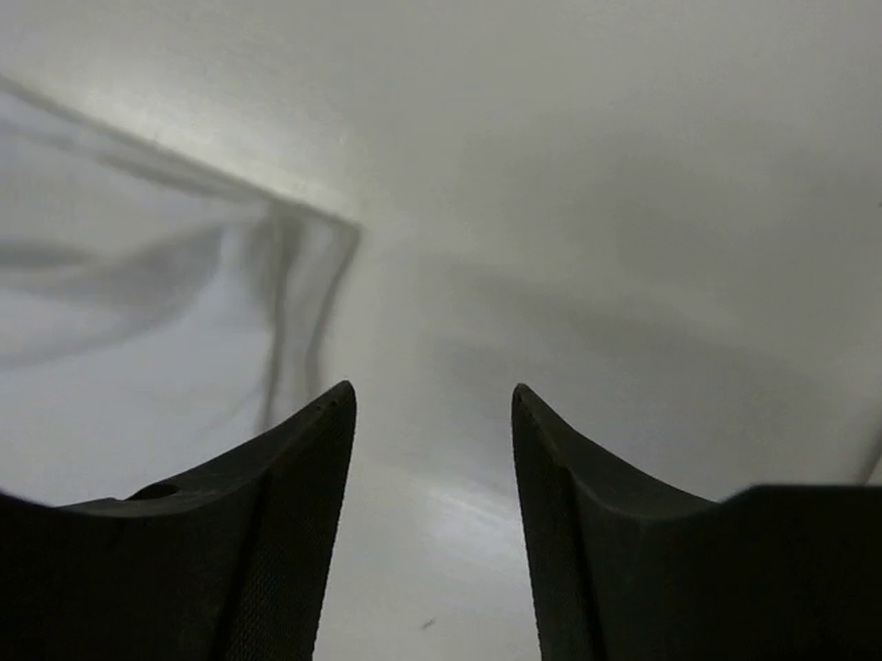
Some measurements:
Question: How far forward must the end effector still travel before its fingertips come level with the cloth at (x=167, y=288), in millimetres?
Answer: Still 61mm.

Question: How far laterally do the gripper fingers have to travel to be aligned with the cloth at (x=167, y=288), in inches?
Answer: Approximately 4.1in left.

